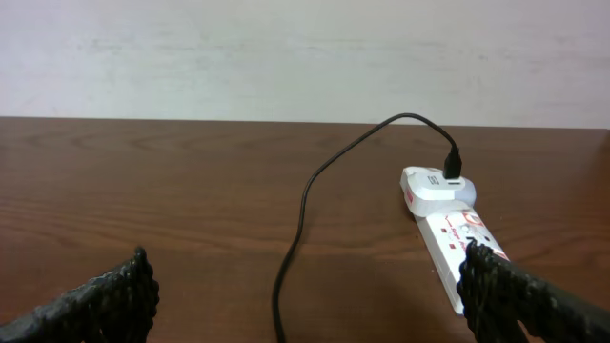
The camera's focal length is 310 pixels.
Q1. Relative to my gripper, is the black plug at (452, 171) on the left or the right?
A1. Right.

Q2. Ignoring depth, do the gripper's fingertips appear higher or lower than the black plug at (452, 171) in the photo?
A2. Lower.

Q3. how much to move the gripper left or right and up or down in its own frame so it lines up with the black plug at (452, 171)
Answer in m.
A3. 0.161 m to the right, 0.068 m down.

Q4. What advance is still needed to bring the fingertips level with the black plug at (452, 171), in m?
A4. Approx. 0.233 m.

